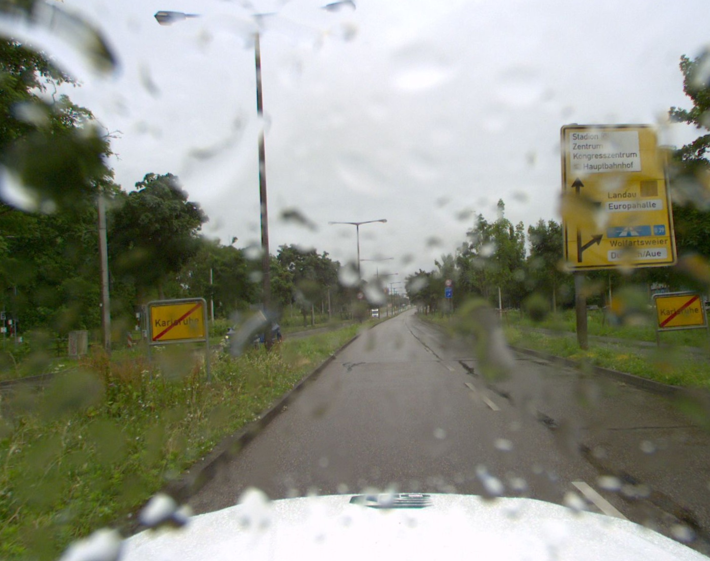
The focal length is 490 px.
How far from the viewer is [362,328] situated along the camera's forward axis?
3927 cm

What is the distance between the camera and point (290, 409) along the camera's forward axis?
7.70m

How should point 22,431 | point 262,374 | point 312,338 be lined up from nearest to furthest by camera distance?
1. point 22,431
2. point 262,374
3. point 312,338

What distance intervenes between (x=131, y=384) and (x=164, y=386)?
0.85 metres

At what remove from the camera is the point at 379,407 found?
7.82 metres

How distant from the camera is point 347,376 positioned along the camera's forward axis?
1192 cm

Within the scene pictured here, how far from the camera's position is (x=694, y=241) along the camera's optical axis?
47.5 ft

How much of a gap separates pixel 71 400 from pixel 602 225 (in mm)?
13615

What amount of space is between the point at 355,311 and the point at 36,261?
26067 millimetres

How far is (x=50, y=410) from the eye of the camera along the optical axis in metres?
6.12

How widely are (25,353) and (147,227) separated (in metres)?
7.52

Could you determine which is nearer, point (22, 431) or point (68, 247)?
point (22, 431)

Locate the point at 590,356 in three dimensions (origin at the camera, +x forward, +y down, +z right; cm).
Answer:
(1238, 195, 613)

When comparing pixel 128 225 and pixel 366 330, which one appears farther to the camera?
pixel 366 330

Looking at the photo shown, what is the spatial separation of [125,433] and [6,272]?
38.2 metres

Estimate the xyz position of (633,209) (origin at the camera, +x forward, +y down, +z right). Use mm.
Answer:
(14003, -2031, 8113)

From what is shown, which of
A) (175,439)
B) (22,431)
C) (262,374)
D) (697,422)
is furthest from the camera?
(262,374)

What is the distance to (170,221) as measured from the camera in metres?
25.9

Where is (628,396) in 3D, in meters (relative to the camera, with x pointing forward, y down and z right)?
(8.36, 2.02, 4.84)

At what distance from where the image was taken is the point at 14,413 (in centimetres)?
555

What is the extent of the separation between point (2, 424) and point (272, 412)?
10.3 feet

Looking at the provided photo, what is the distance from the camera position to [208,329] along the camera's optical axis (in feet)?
28.6

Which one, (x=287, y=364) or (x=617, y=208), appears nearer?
(x=287, y=364)
